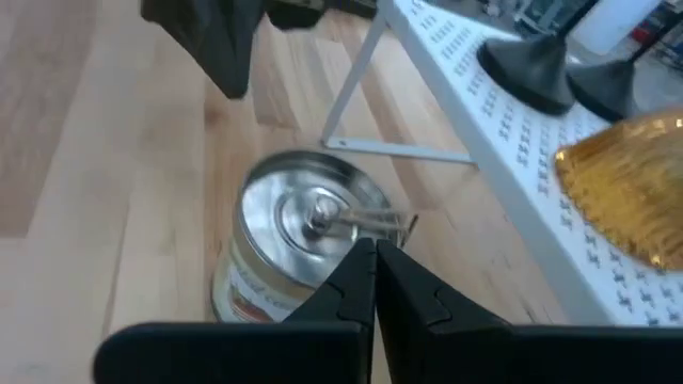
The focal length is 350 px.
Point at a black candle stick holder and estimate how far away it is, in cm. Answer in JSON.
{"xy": [523, 64], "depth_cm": 20.4}
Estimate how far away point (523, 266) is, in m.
0.323
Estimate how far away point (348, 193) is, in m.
0.158
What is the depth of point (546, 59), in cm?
20.1
